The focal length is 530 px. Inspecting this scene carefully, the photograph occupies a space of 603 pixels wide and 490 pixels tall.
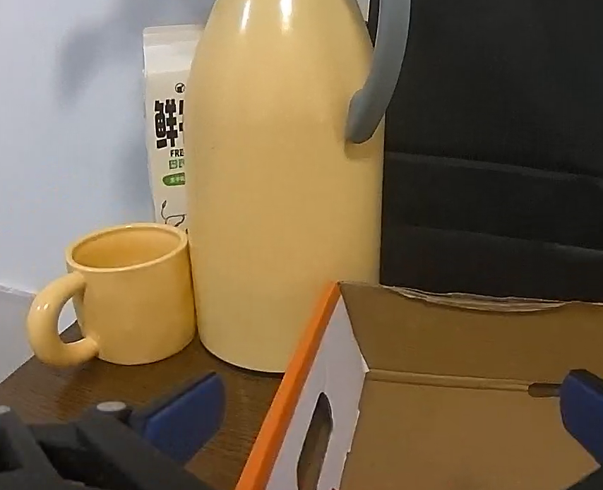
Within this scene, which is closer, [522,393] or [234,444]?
[234,444]

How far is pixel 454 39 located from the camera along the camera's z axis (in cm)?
39.3

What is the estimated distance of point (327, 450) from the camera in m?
0.252

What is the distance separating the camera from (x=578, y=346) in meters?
0.304

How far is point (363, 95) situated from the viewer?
28.4cm

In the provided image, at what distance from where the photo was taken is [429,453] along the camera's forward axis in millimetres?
278

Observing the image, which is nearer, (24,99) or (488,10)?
(488,10)

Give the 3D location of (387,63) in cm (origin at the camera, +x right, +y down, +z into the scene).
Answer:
(4.5, -9.9, 27.1)

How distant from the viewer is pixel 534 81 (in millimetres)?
379

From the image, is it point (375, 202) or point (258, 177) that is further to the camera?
point (375, 202)

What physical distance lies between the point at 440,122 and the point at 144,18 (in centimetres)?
39.6

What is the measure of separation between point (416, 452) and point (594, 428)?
0.188 metres

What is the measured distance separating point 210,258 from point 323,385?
0.127m

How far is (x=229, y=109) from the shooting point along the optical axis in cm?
30.5

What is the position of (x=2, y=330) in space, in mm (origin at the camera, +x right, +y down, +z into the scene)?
(-568, 154, 868)

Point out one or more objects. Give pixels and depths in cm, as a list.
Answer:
- glossy yellow flask (284, 168): 31.0 cm
- smooth mug (129, 295): 35.0 cm
- matt black paper bag (524, 111): 39.0 cm

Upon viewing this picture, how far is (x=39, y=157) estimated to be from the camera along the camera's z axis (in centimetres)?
71.2

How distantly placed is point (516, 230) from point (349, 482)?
0.865ft
